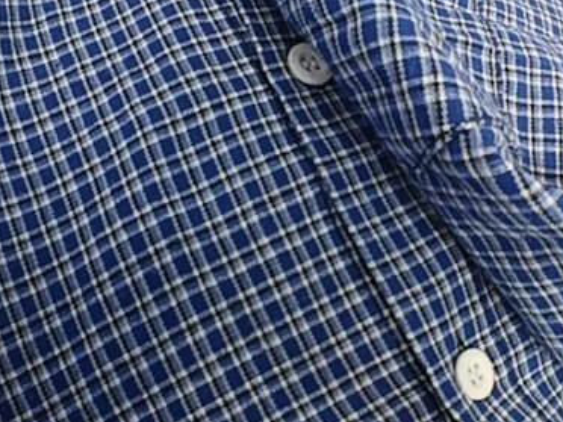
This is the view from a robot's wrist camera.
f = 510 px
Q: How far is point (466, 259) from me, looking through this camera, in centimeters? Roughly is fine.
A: Around 13 centimeters.
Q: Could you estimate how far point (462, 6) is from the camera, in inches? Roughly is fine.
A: Around 6 inches.
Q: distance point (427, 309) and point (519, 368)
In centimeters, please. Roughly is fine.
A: Around 3 centimeters.
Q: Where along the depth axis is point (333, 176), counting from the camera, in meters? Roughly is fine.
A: Around 0.12 meters.
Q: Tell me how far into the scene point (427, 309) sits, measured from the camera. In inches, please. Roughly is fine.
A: Around 5 inches.
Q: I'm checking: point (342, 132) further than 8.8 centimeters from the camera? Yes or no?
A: Yes.
